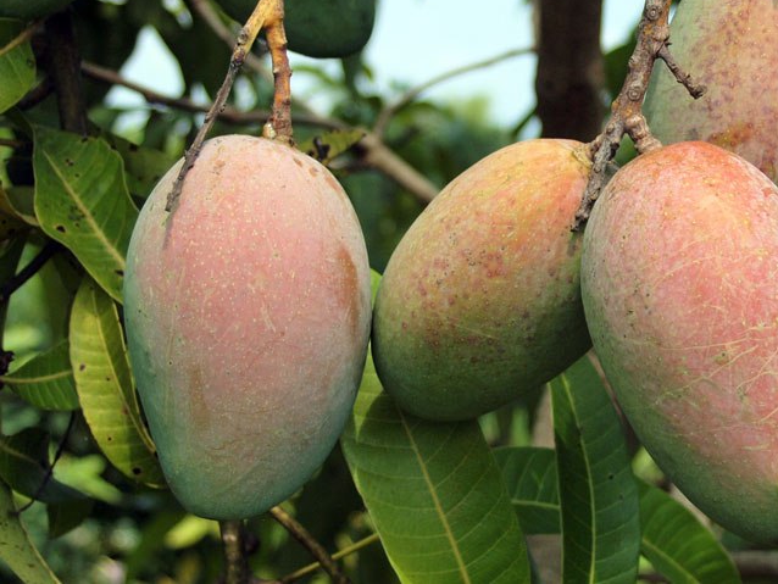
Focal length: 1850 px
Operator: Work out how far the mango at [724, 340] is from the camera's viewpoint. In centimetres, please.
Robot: Around 53.3 cm.
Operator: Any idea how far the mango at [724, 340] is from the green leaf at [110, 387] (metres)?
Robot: Around 0.250 m.
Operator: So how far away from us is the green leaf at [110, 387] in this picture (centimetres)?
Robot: Around 67.1 cm.
